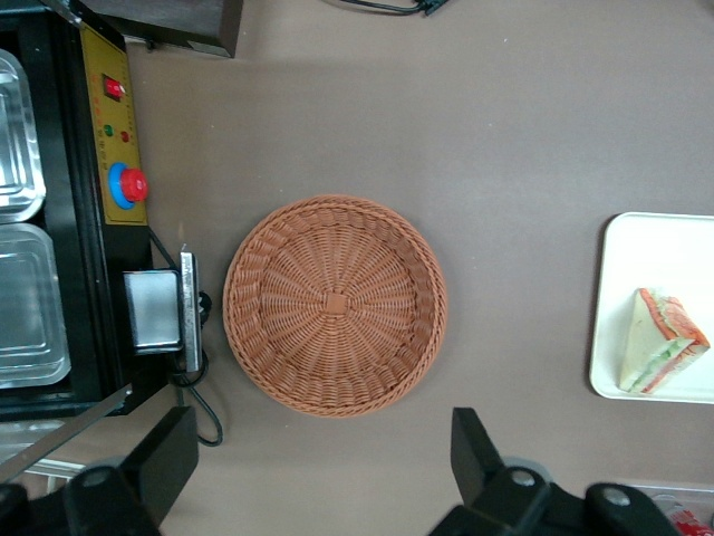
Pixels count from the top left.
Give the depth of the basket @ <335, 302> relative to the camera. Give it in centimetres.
Approximately 59.8 cm
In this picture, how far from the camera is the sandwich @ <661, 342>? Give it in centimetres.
Approximately 53.3 cm
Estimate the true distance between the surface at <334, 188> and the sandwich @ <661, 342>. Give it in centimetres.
Approximately 46.1 cm
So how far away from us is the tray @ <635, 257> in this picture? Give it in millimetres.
Approximately 601 mm
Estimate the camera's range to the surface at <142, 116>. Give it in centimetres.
Approximately 59.4 cm
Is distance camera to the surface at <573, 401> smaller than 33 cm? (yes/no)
No
